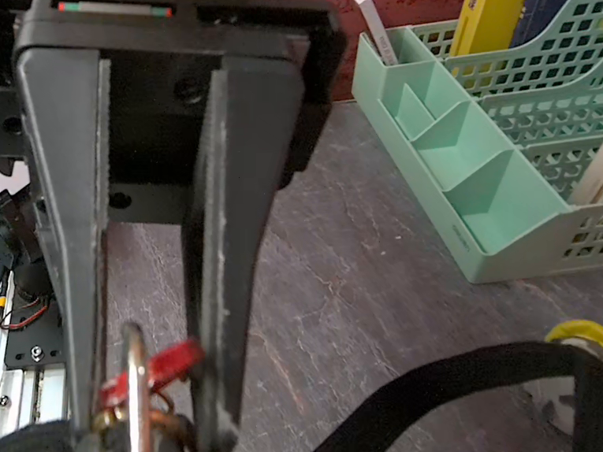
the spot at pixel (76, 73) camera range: 11.0 cm.
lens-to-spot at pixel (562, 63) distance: 78.9 cm.
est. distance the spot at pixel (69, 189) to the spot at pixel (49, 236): 3.4 cm.
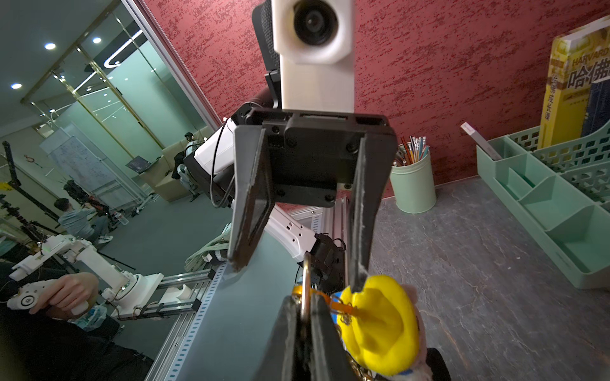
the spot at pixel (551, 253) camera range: 39.0 cm.
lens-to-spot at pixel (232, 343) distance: 55.9 cm.
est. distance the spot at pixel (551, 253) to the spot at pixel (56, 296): 119.9 cm.
